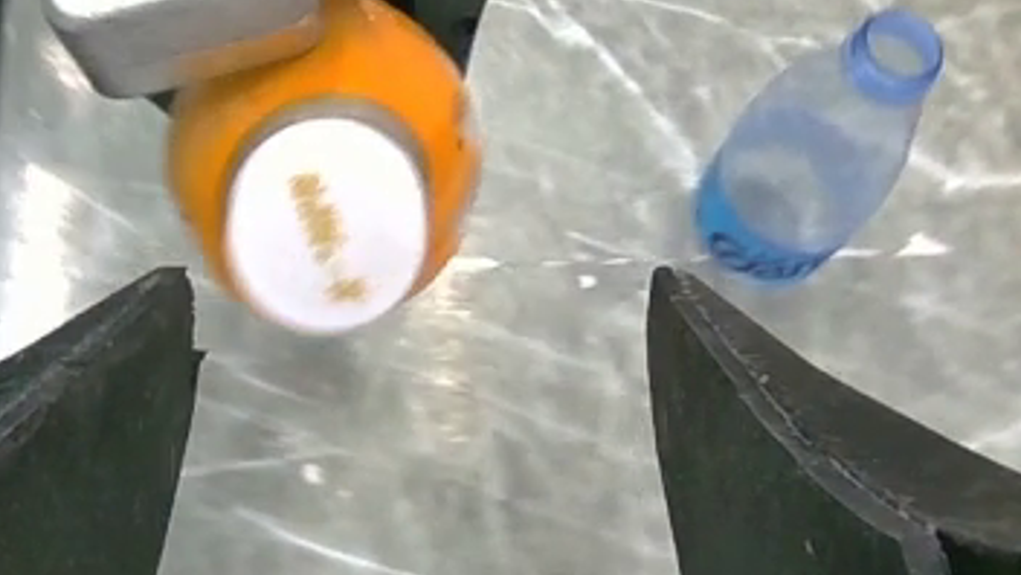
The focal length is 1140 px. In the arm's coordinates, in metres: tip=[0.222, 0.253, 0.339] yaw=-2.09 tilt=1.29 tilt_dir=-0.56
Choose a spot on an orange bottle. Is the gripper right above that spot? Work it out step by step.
Orange bottle: pixel (323, 169)
Spot straight below the gripper: (341, 533)
Offset right in the picture ≈ -0.012 m
Offset up in the picture ≈ 0.022 m
Picture right, in the arm's axes = (cos(yaw), sin(yaw)) = (cos(-2.09), sin(-2.09)) = (-0.496, -0.868)
Picture up, in the arm's axes = (-sin(yaw), cos(yaw)) = (0.868, -0.496)
Move = offset right · picture right + offset up · picture up = -0.012 · (-0.496, -0.868) + 0.022 · (0.868, -0.496) = (0.025, 0.000) m
Goal = tip + move = (0.222, 0.253) + (0.025, 0.000) = (0.247, 0.253) m
Distance to move = √(0.025² + 0.000²) = 0.025 m
Lined up (within 0.02 m)? 0.025 ≥ 0.02, so no
